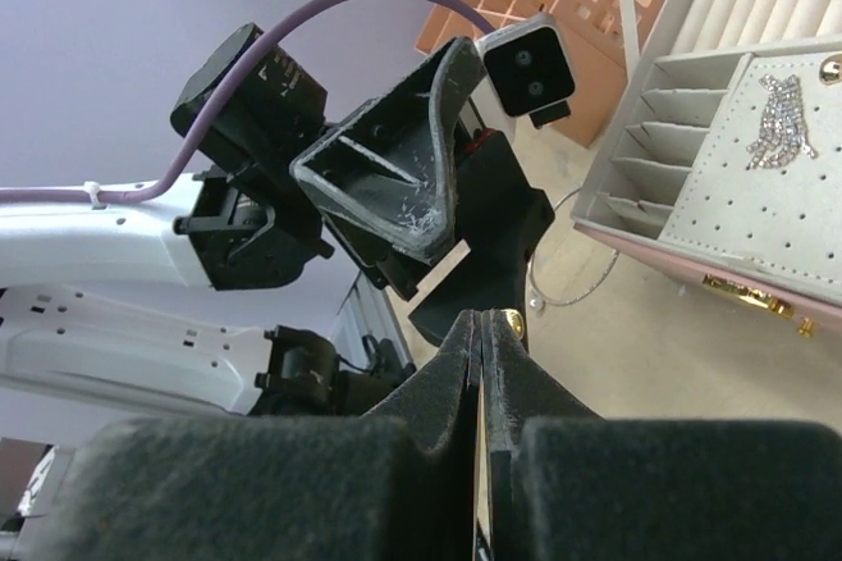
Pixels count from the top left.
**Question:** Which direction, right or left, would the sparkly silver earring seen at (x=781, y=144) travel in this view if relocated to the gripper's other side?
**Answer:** left

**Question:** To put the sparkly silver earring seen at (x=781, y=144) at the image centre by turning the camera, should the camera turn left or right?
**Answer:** right

